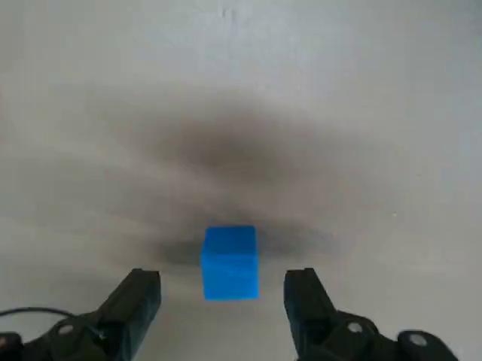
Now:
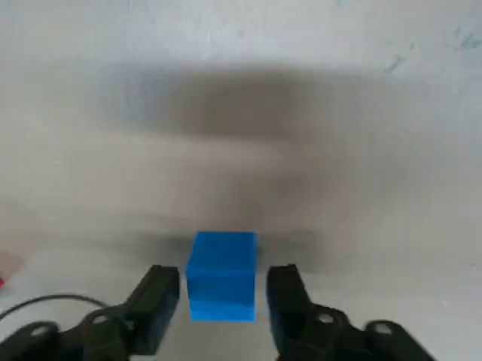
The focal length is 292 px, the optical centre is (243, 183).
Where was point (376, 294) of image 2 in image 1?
[339, 194]
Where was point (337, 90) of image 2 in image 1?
out of view
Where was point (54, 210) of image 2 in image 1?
[41, 27]
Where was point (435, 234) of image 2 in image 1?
[401, 137]
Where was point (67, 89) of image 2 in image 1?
out of view
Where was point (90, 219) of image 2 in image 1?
[79, 47]
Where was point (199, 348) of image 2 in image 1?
[155, 230]
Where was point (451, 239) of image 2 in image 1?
[413, 146]
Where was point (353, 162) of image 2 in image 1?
[344, 43]
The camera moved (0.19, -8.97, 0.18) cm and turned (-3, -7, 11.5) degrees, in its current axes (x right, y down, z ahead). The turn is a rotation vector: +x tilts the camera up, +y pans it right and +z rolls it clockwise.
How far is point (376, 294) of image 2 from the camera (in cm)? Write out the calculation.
In image 1: (339, 194)
Lens distortion: small
Without the rotation = (339, 194) rotated by (3, 7, -11.5) degrees = (379, 155)
Parallax in y = 155 − 294 = -139 px
Pixels from centre = 155 − 183 = -28 px
Depth = (focal length × move down − pixels from centre × move ahead) ÷ parallax = (292 × (-8.97) − (-28) × 0.18) ÷ (-139) = (-2619.24 − (-5.04)) ÷ (-139) = -2614.2 ÷ (-139) = 18.8 cm
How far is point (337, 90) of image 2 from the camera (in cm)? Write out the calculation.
In image 1: out of view, so can't triangulate
Estimated depth ≈ 13.8 cm
